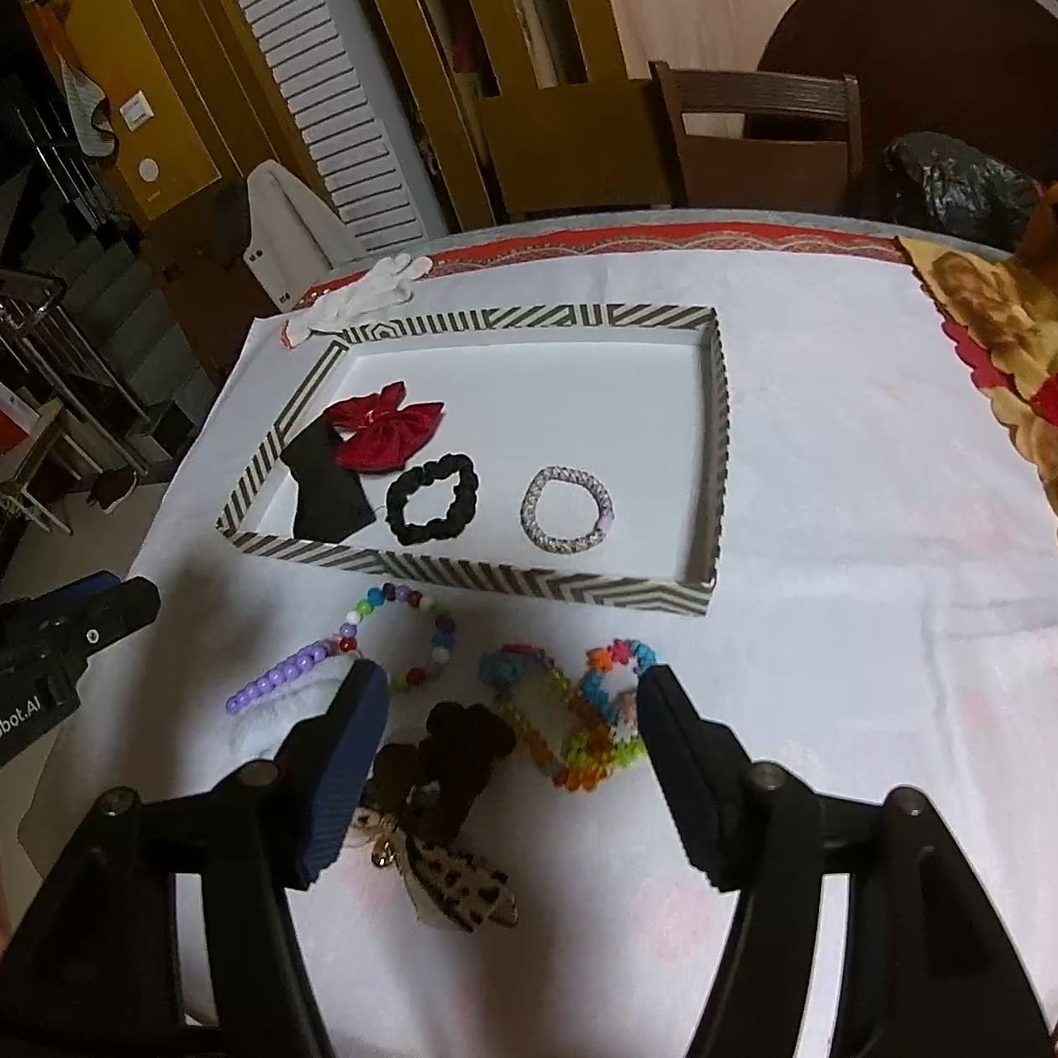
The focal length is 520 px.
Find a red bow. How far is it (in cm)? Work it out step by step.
Pixel: (387, 429)
Opposite edges: (339, 445), (441, 410)
Size in the image = √((441 - 339)² + (445 - 410)²) = 108 px
Actual size ≈ 7.6 cm
Distance from the camera = focal length · actual size / size in the image = 520 · 7.6 / 108 = 36.6 cm
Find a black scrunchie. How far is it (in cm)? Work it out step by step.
Pixel: (457, 517)
Opposite edges: (387, 517), (476, 487)
Size in the image = √((476 - 387)² + (517 - 487)²) = 94 px
Actual size ≈ 5.9 cm
Distance from the camera = focal length · actual size / size in the image = 520 · 5.9 / 94 = 32.6 cm
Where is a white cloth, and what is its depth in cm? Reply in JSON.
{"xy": [299, 240], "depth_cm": 86.5}
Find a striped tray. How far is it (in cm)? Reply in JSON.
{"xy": [681, 597], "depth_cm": 22.9}
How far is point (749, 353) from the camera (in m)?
0.341
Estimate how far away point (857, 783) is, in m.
0.179
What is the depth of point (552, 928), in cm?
18.2
